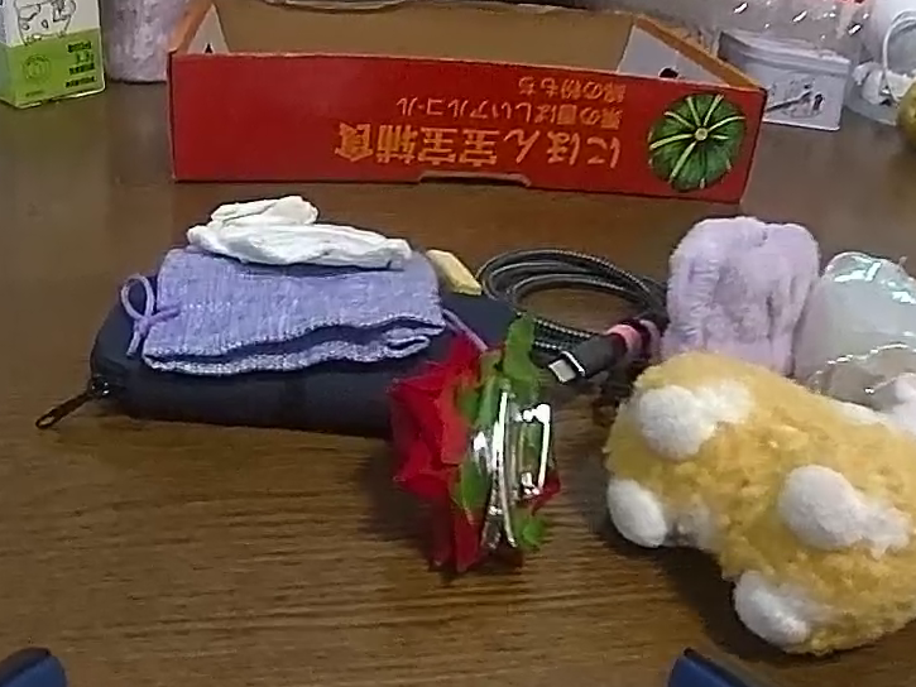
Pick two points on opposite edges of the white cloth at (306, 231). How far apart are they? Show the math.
Physical size ≈ 7.2 cm
Edge pixels: (191, 228), (380, 233)
Apparent size = √((380 − 191)² + (233 − 228)²) = 189 px
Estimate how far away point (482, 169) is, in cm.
49.3
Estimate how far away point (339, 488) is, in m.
0.280
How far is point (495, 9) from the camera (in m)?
0.649
